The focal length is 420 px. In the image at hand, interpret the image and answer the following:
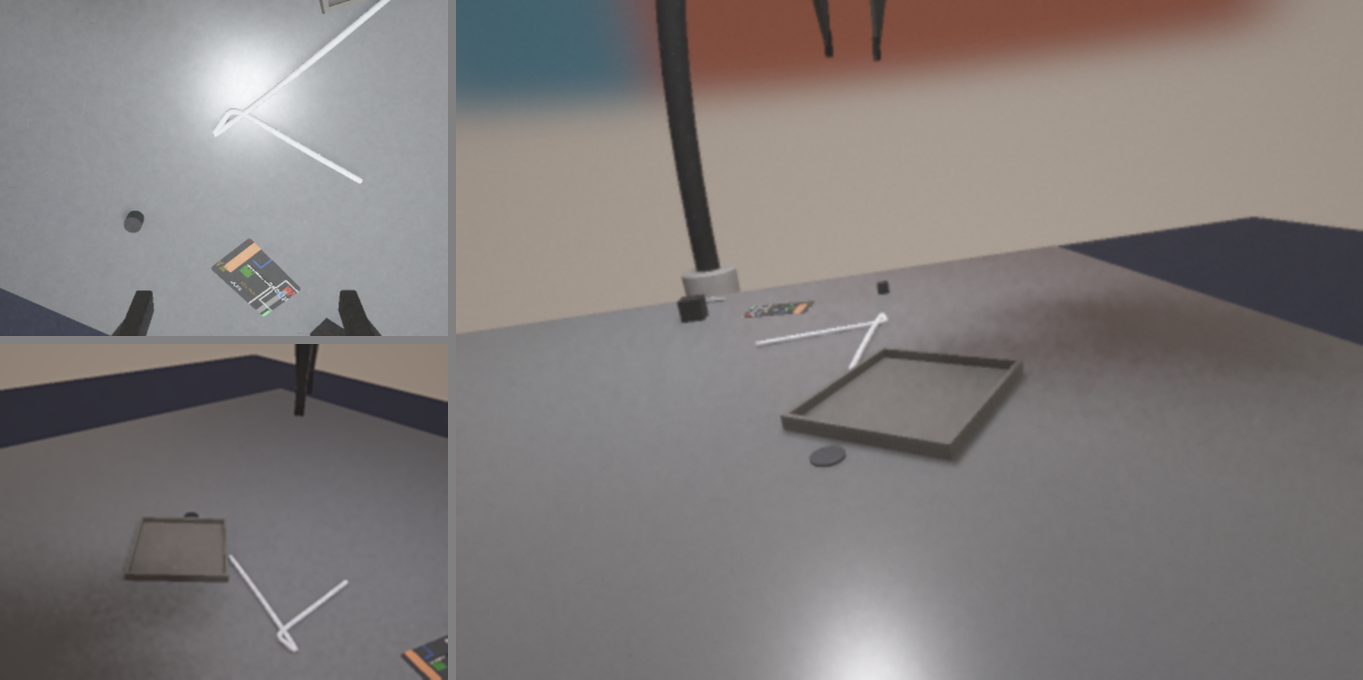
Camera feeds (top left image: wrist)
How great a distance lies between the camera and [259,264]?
43.2 cm

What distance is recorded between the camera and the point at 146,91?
37.0 cm

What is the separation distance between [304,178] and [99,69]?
20.7cm

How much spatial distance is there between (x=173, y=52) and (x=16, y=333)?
1.584 meters

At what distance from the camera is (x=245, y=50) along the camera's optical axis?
0.356 m

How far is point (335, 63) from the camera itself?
0.358 m

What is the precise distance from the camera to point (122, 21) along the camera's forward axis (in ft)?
1.147

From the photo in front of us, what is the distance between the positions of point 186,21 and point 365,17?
0.480 feet

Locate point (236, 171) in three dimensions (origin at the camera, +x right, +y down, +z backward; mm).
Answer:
(12, 3, -395)

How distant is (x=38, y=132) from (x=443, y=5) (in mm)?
364

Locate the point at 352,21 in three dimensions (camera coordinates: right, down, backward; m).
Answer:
(0.107, -0.121, -0.346)

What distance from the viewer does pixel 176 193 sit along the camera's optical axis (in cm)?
40.4

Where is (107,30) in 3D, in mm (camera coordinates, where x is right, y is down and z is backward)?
(-94, -112, -352)

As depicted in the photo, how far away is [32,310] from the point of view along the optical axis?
154.1 cm

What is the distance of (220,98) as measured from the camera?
0.371 m

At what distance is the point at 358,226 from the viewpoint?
0.415 m
